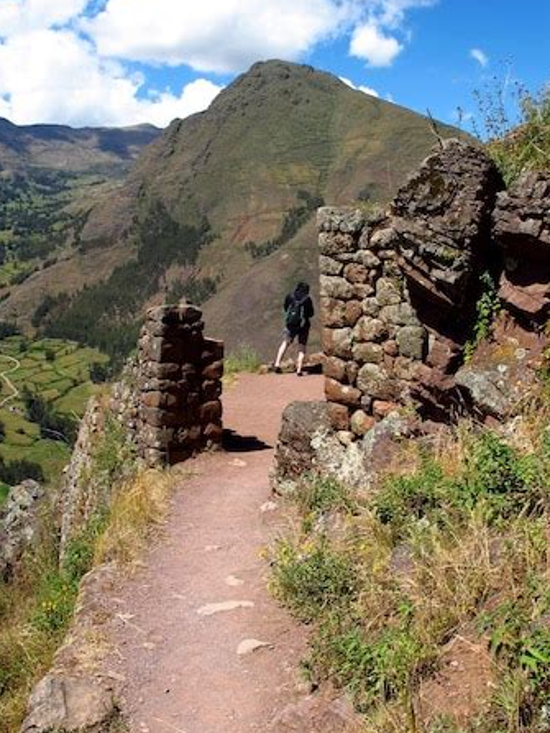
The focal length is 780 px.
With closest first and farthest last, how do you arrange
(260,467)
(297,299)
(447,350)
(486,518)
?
(486,518) < (447,350) < (260,467) < (297,299)

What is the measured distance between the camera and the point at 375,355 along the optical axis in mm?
9856

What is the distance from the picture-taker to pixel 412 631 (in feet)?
18.1

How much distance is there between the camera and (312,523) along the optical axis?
8.71 m

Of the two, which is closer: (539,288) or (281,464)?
(539,288)

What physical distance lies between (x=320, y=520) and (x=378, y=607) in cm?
231

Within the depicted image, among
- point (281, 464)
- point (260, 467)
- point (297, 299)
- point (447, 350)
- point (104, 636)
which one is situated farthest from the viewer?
point (297, 299)

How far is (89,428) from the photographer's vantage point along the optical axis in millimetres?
16938

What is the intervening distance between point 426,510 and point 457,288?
8.82ft

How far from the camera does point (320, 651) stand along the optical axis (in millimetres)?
6269

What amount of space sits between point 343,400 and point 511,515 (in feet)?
14.1

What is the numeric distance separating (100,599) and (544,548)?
4.75 metres

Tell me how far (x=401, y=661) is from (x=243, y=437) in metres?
10.1

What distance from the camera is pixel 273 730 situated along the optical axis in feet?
18.9

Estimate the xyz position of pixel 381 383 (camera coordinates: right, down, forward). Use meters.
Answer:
(1.32, 0.21, 9.77)

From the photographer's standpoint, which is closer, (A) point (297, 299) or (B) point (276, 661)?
(B) point (276, 661)

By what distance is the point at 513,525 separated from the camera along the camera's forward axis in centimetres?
575

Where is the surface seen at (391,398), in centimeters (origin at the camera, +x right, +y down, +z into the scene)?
(143, 39, 968)

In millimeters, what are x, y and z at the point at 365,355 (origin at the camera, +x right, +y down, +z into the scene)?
(1143, -137, 9963)

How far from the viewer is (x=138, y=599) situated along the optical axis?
26.9 ft

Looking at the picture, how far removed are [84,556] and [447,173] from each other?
640 cm

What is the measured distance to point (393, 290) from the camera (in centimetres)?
957

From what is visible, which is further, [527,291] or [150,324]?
[150,324]
